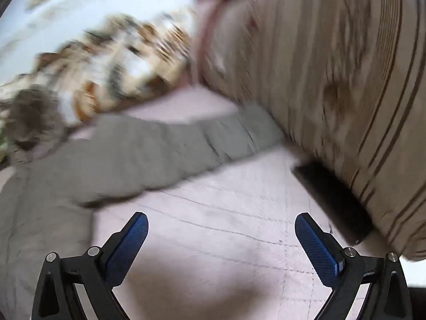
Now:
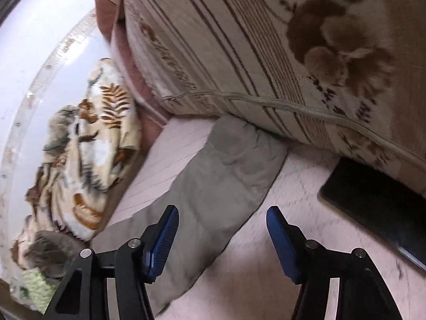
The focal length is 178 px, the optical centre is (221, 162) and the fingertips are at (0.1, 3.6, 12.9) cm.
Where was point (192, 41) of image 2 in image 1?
[280, 54]
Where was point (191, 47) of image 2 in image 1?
[277, 56]
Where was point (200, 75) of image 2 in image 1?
[263, 72]
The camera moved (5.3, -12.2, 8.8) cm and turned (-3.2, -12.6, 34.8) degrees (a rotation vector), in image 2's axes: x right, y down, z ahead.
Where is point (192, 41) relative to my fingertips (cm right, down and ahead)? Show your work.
In image 1: (280, 54)
Lens distortion: large, but it mostly cancels out here
Without the rotation = (280, 54) rotated by (3.2, 12.6, -34.8) degrees = (242, 5)
Shift in x = 242 − 192 = 50 px
Pixels from centre = 242 − 221 = 21 px
Depth = (focal length × move right − pixels from centre × move ahead) ÷ shift = (178 × 5.3 − 21 × 8.8) ÷ 50 = (943.4 − 184.8) ÷ 50 = 758.6 ÷ 50 = 15.2 cm
Right of the camera ≈ -3.0 cm
Down from the camera ≈ -12.6 cm
From the fingertips = (right, down, depth) − fingertips = (-3.0, -12.6, 15.2) − (0.1, 3.6, 12.9) = (-3.1, -16.2, 2.3) cm
Would closing now pinch that exact spot? no
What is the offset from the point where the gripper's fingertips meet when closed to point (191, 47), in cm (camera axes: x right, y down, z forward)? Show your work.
In image 1: (277, 56)
Lens distortion: large, but it mostly cancels out here
Without the rotation = (277, 56) rotated by (3.2, 12.6, -34.8) degrees = (240, 10)
Shift in x = 240 − 191 = 49 px
Pixels from centre = 240 − 221 = 19 px
Depth = (focal length × move right − pixels from centre × move ahead) ÷ shift = (178 × 5.3 − 19 × 8.8) ÷ 49 = (943.4 − 167.2) ÷ 49 = 776.2 ÷ 49 = 15.8 cm
Right of the camera ≈ -3.2 cm
Down from the camera ≈ -12.2 cm
From the fingertips = (right, down, depth) − fingertips = (-3.2, -12.2, 15.8) − (0.1, 3.6, 12.9) = (-3.3, -15.8, 2.9) cm
Would closing now pinch that exact spot? no
